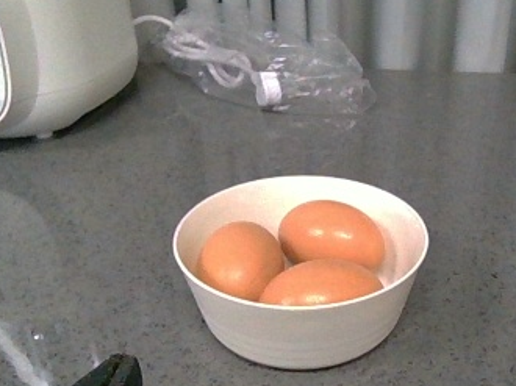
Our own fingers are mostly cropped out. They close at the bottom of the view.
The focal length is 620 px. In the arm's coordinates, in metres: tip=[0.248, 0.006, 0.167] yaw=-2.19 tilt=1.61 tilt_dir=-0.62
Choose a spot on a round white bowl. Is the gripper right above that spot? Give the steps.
Round white bowl: pixel (302, 316)
Where the gripper would land: below the picture
Error right in the picture ≈ -0.023 m
Error up in the picture ≈ 0.126 m
Picture right, in the arm's axes = (cos(yaw), sin(yaw)) = (cos(-2.19), sin(-2.19)) = (-0.580, -0.814)
Picture up, in the arm's axes = (-sin(yaw), cos(yaw)) = (0.814, -0.580)
Move = error right × picture right + error up × picture up = -0.023 × (-0.580, -0.814) + 0.126 × (0.814, -0.580) = (0.116, -0.054) m
New position = tip + move = (0.248, 0.006) + (0.116, -0.054) = (0.364, -0.048) m
Distance to move = √(0.116² + (-0.054)²) = 0.128 m
Lined up (within 0.02 m)? 0.128 ≥ 0.02, so no
